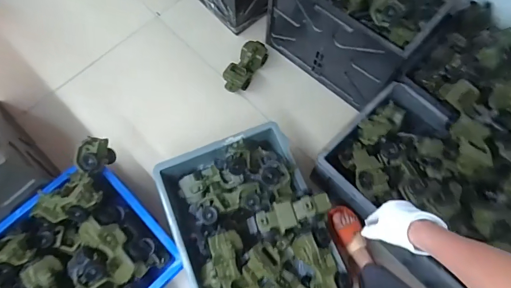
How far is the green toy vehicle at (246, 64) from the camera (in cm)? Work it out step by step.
Edge pixels: (261, 42), (227, 90)
Actual size ~ 19.6 cm
Size in the image = sqrt((261 - 227)**2 + (90 - 42)**2) = 59 px
Focal length ~ 350 px
Distance = focal length * actual size / size in the image = 350 * 19.6 / 59 = 116.3 cm
